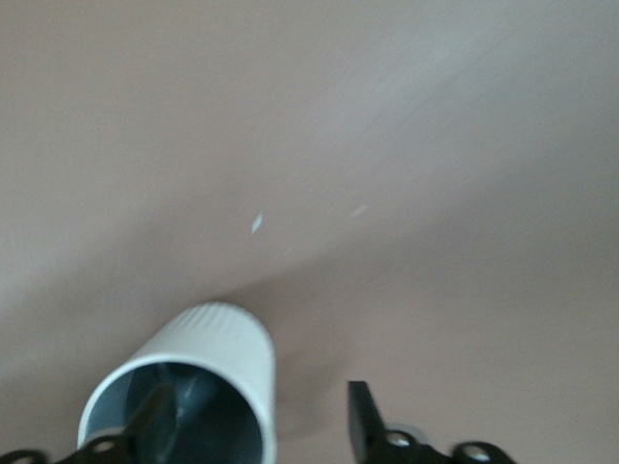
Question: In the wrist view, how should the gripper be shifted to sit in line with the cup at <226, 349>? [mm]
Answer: left by 19 mm, up by 10 mm

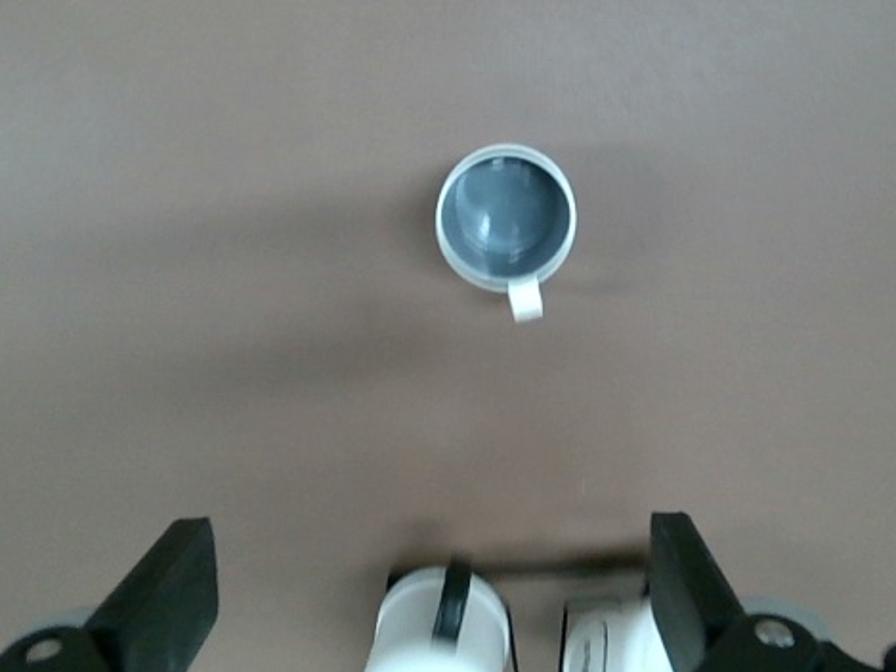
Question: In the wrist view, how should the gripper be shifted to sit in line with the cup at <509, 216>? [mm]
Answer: right by 33 mm, up by 48 mm

